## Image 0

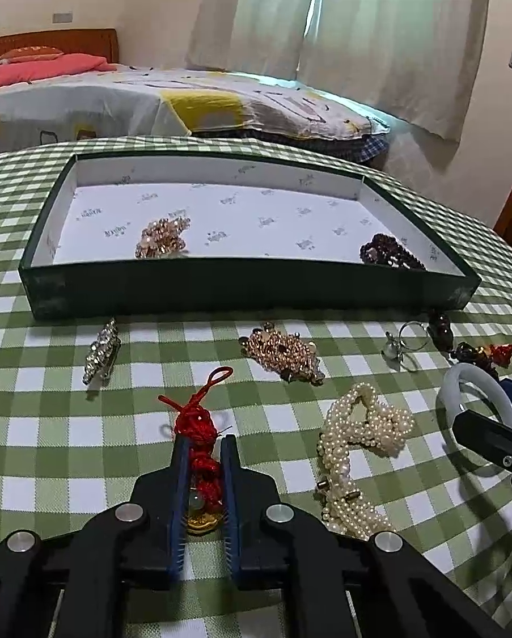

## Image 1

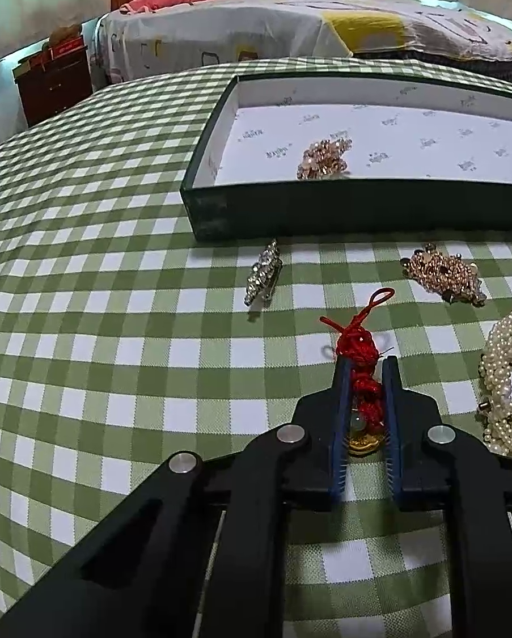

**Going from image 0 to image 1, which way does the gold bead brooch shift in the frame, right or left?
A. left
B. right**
B

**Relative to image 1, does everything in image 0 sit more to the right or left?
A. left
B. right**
A

